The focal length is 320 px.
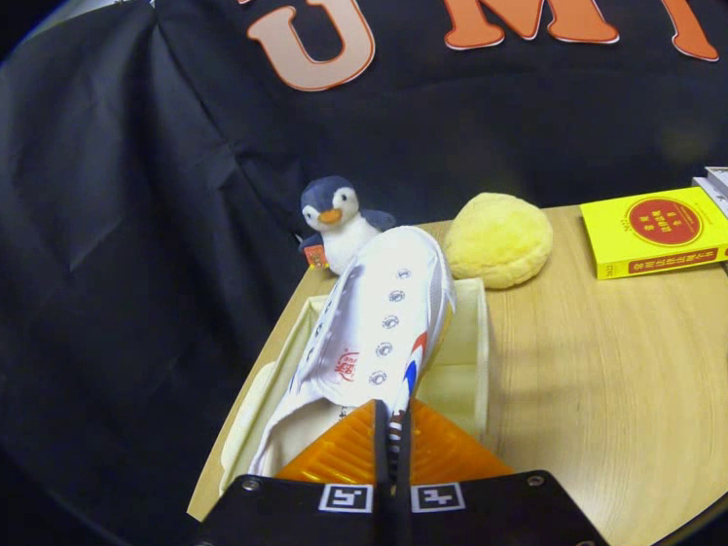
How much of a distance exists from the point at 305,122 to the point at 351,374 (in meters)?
0.778

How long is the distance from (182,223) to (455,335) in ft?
2.637

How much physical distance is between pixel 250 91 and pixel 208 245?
1.678 ft

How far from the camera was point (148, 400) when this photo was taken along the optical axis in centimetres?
61.9

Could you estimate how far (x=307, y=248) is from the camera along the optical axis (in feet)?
1.969

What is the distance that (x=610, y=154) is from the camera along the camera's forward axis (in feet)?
1.598

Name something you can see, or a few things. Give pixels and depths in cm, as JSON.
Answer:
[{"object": "yellow book", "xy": [659, 234], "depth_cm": 33.2}, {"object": "wooden counter", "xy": [614, 363], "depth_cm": 28.8}, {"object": "round yellow plush cushion", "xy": [497, 238], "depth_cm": 40.8}, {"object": "small penguin plush toy", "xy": [340, 223], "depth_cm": 54.0}, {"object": "pale storage box", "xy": [467, 354], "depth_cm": 35.1}, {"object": "white shoe", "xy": [382, 323], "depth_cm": 17.0}]

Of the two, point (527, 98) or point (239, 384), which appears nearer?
point (527, 98)

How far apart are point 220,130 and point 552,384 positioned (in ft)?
3.370

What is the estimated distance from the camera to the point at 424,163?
0.704m

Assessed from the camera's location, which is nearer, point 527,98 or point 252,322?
point 527,98

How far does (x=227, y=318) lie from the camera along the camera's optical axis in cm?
89.8

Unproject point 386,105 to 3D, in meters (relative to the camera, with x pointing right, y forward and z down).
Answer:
(0.043, 0.623, -0.430)

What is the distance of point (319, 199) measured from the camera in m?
0.512

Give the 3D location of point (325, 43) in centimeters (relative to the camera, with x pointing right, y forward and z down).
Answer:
(-10.2, 53.3, -58.7)

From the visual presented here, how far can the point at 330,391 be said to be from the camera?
0.152 meters

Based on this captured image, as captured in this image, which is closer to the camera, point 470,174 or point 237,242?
point 470,174

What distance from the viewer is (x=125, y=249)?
0.639 meters
